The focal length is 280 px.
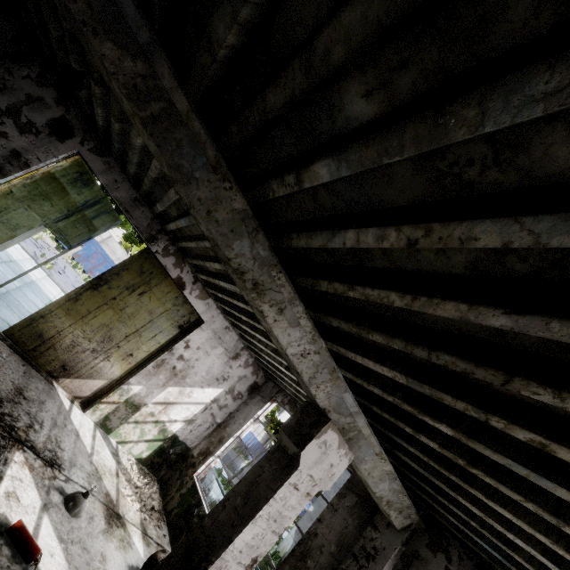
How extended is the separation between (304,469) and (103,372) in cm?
698

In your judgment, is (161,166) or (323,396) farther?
(323,396)

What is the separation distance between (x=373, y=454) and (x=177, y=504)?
6537 millimetres

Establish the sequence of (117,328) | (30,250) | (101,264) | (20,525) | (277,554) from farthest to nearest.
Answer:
(101,264), (30,250), (277,554), (117,328), (20,525)

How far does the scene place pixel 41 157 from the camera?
660cm

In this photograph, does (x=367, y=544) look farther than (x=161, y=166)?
Yes

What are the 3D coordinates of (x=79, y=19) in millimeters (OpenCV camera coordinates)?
(-1479, -1915, 2053)

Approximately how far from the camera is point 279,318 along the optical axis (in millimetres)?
3145

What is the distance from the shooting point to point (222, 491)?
14586mm

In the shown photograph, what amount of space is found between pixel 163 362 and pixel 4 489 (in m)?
4.44

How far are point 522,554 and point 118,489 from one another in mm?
7547

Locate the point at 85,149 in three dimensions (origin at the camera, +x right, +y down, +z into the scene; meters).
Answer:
(-4.90, -3.33, 6.99)

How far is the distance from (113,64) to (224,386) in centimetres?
902

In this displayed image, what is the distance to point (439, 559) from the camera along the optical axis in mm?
4578

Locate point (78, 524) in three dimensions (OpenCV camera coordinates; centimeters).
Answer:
(-352, 409, 487)

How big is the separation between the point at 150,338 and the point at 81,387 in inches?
82.1

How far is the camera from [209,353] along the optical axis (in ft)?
30.1

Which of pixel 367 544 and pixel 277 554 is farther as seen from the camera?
pixel 277 554

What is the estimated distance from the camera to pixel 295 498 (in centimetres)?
345

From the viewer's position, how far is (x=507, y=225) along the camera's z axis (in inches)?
48.9

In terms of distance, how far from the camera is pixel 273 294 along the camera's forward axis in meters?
3.04

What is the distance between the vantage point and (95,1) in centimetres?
204

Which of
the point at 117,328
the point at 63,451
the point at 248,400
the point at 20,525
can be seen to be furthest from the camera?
the point at 248,400
